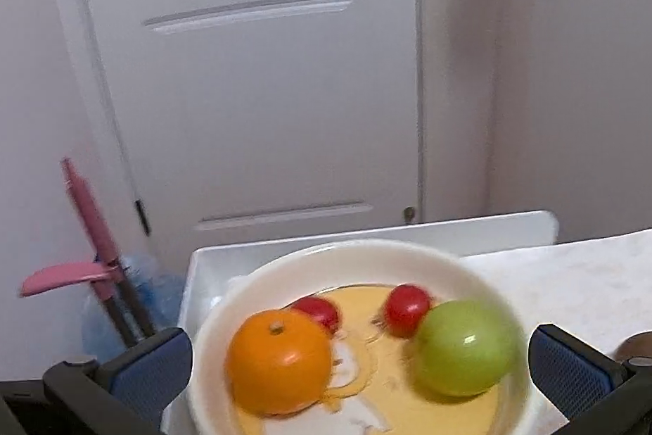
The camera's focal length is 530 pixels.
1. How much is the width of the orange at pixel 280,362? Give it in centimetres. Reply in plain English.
For the orange at pixel 280,362, the width is 6.0 cm.
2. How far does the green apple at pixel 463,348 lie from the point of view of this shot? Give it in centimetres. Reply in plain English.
The green apple at pixel 463,348 appears at a camera distance of 26.3 cm.
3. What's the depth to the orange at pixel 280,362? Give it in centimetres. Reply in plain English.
The range from the camera to the orange at pixel 280,362 is 26.3 cm.
